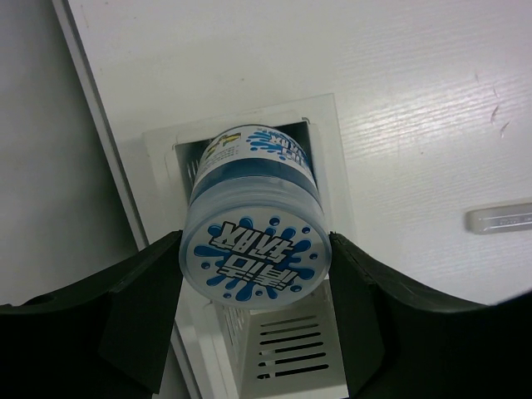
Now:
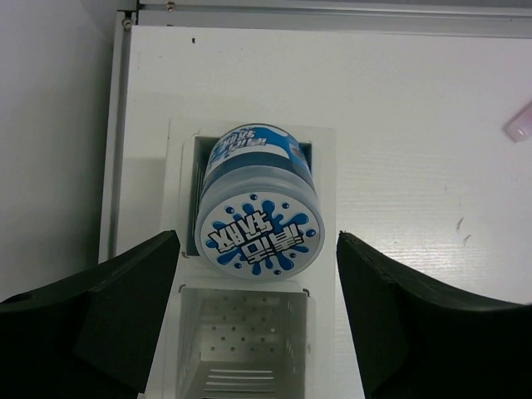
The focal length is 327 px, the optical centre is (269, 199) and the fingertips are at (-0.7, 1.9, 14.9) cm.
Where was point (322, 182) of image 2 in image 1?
[326, 153]
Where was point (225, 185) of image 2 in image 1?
[207, 205]
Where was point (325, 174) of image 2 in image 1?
[327, 146]
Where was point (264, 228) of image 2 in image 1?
[254, 249]
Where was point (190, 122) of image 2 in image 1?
[165, 132]
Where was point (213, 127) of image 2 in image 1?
[191, 130]
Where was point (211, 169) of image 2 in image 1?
[196, 182]
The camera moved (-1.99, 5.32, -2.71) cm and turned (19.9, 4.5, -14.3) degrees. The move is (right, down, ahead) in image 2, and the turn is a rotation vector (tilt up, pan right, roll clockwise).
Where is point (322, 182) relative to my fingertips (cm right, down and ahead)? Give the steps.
Same point in image 1: (326, 153)
Lens distortion: small
Without the rotation = (326, 153) rotated by (-19.9, -4.5, 14.3) degrees = (296, 279)
Shift in y = 279 − 182 = 97 px
Pixels from centre = 279 − 199 = 80 px
Depth = (focal length × move down − pixels from centre × move ahead) ÷ shift = (327 × 5.32 − 80 × (-2.71)) ÷ 97 = (1739.64 − (-216.8)) ÷ 97 = 1956.44 ÷ 97 = 20.2 cm
Right of the camera = (x − centre x) × depth ÷ focal length = (322 − 269) × 20.2 ÷ 327 = 3.3 cm
Down from the camera = (y − centre y) × depth ÷ focal length = (182 − 199) × 20.2 ÷ 327 = -1.1 cm
From the fingertips = (right, down, depth) − fingertips = (3.3, -1.1, 20.2) − (-0.7, 1.9, 14.9) = (4.0, -3.0, 5.3) cm
Would closing now pinch that exact spot? no
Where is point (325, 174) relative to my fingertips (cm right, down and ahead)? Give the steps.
Same point in image 1: (327, 146)
Lens distortion: small
Without the rotation = (327, 146) rotated by (-19.9, -4.5, 14.3) degrees = (298, 272)
Shift in y = 272 − 174 = 98 px
Pixels from centre = 272 − 199 = 73 px
Depth = (focal length × move down − pixels from centre × move ahead) ÷ shift = (327 × 5.32 − 73 × (-2.71)) ÷ 98 = (1739.64 − (-197.83)) ÷ 98 = 1937.47 ÷ 98 = 19.8 cm
Right of the camera = (x − centre x) × depth ÷ focal length = (325 − 269) × 19.8 ÷ 327 = 3.4 cm
Down from the camera = (y − centre y) × depth ÷ focal length = (174 − 199) × 19.8 ÷ 327 = -1.5 cm
From the fingertips = (right, down, depth) − fingertips = (3.4, -1.5, 19.8) − (-0.7, 1.9, 14.9) = (4.1, -3.4, 4.9) cm
Would closing now pinch that exact spot? no
